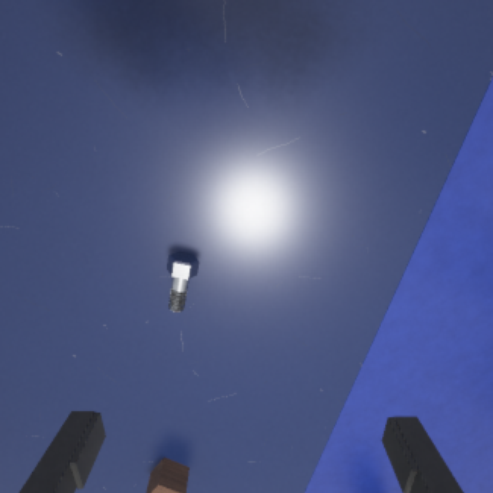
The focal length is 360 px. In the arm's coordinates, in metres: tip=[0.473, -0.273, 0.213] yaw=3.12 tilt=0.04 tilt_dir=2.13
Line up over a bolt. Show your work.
Bolt: at (181, 273)
Where the gripper would land: (240, 199)
Offset right in the picture: about -0.053 m
Offset up in the picture: about -0.060 m
Picture right, in the arm's axes = (cos(yaw), sin(yaw)) = (cos(3.12), sin(3.12)) = (-1.000, 0.022)
Picture up, in the arm's axes = (-sin(yaw), cos(yaw)) = (-0.022, -1.000)
Move = offset right * picture right + offset up * picture up = -0.053 * (-1.000, 0.022) + (-0.060) * (-0.022, -1.000) = (0.054, 0.059) m
New position = tip + move = (0.473, -0.273) + (0.054, 0.059) = (0.527, -0.214) m
Length of the move = sqrt(0.054^2 + 0.059^2) = 0.080 m
Lined up before moving (within 0.02 m)? 0.080 >= 0.02, so no
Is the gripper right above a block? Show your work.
Block: at (167, 484)
Where the gripper would land: (240, 199)
Offset right in the picture: about -0.091 m
Offset up in the picture: about -0.352 m
Picture right, in the arm's axes = (cos(yaw), sin(yaw)) = (cos(3.12), sin(3.12)) = (-1.000, 0.022)
Picture up, in the arm's axes = (-sin(yaw), cos(yaw)) = (-0.022, -1.000)
Move = offset right * picture right + offset up * picture up = -0.091 * (-1.000, 0.022) + (-0.352) * (-0.022, -1.000) = (0.099, 0.350) m
New position = tip + move = (0.473, -0.273) + (0.099, 0.350) = (0.572, 0.077) m
Length of the move = sqrt(0.099^2 + 0.350^2) = 0.364 m
Lined up (within 0.02 m)? 0.364 >= 0.02, so no
